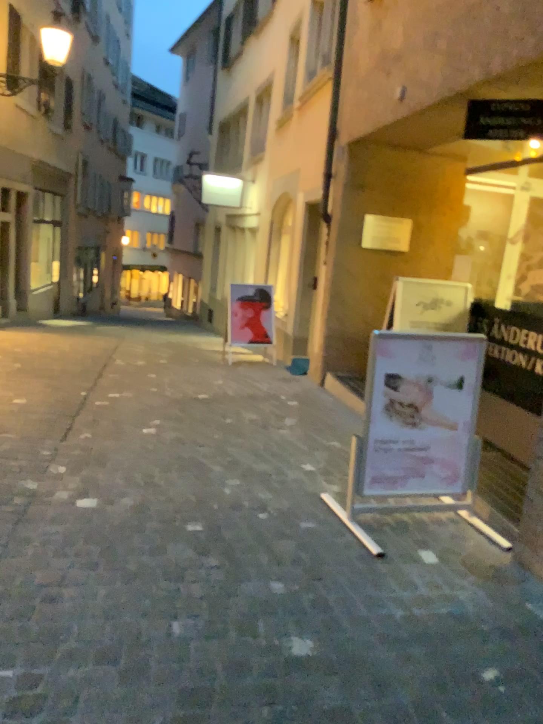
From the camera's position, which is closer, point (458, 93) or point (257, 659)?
point (257, 659)

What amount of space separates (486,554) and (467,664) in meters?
0.89

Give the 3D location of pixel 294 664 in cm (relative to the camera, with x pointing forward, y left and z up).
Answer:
(196, -8, -103)

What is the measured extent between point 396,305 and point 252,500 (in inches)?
91.6

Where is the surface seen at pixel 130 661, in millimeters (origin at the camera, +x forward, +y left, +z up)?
(1914, 454, -995)

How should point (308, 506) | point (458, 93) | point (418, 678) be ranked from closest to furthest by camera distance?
point (418, 678)
point (308, 506)
point (458, 93)

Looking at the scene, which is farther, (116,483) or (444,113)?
(444,113)

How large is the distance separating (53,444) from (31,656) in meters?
2.16

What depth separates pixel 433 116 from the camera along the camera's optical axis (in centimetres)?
432

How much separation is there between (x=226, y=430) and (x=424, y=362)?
1.92m

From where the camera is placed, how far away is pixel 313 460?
3.97m

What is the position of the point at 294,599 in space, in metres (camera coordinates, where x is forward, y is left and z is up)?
(2.34, -0.09, -0.97)

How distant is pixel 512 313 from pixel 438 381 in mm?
1710

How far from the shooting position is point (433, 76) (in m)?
4.03

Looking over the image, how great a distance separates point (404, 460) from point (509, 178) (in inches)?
104

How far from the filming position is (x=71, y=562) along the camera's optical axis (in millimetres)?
2479

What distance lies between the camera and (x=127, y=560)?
8.30ft

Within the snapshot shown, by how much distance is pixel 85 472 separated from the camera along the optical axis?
3.49m

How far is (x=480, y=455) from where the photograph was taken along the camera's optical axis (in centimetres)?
417

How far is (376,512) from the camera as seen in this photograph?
10.4 feet

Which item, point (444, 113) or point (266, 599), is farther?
point (444, 113)

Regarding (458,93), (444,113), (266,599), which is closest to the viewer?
(266,599)

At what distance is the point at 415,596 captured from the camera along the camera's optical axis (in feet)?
7.95
